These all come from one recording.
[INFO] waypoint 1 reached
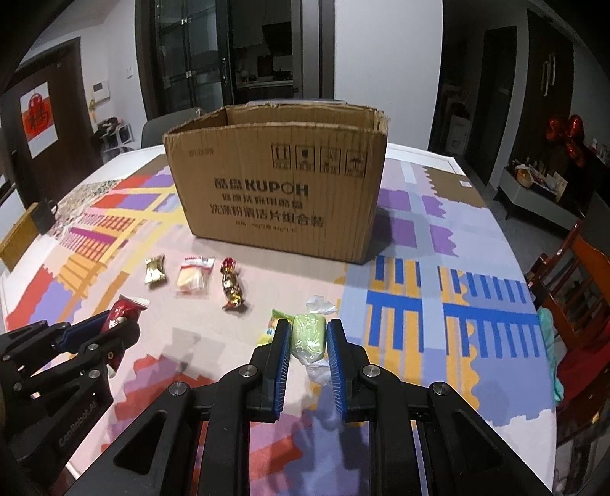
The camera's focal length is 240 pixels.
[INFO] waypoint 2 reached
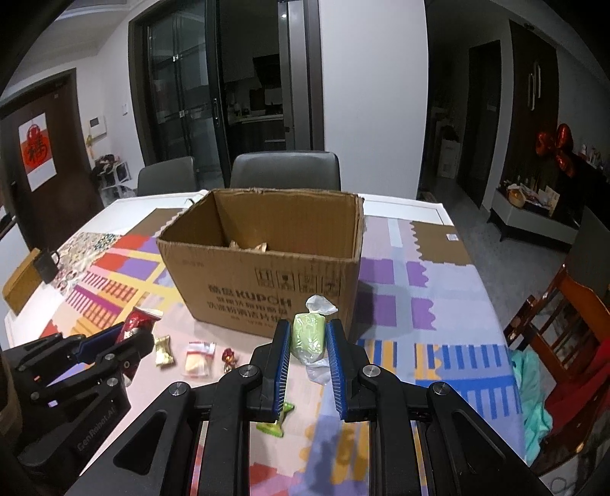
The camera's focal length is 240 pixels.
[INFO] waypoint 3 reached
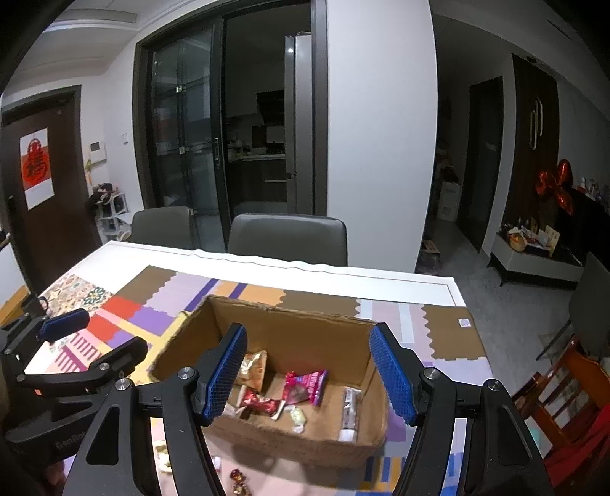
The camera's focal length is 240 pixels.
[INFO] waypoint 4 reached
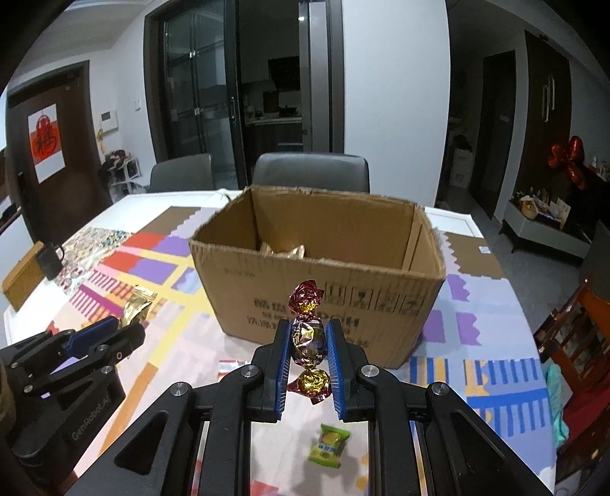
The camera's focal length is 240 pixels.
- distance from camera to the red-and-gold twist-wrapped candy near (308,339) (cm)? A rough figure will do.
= 11
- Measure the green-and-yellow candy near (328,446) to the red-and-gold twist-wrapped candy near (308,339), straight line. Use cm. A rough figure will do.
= 15
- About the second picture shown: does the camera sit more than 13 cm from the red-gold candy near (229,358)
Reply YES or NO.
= YES
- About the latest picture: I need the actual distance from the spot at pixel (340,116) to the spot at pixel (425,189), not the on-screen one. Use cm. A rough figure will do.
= 66
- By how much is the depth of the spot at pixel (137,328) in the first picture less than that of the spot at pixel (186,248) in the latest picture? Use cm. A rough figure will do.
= 34
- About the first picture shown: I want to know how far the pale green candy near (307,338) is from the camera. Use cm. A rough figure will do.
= 11
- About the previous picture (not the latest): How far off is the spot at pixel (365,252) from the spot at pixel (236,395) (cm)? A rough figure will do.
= 125
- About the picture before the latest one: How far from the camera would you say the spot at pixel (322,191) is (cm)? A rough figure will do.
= 130
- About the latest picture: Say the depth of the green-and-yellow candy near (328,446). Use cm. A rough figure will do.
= 17
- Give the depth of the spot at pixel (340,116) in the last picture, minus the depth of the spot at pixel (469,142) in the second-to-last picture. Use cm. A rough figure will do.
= -122
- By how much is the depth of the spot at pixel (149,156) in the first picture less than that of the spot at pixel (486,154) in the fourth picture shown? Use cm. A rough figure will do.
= 152
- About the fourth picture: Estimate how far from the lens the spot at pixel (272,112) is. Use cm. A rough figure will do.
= 314
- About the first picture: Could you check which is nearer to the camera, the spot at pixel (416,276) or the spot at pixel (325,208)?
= spot at pixel (325,208)
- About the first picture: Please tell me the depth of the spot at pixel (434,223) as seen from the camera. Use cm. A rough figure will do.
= 32
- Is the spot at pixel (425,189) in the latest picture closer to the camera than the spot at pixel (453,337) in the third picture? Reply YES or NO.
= NO
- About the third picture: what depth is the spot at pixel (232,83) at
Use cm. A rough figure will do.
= 271
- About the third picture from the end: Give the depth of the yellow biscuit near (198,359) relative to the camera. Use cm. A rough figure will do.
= 27
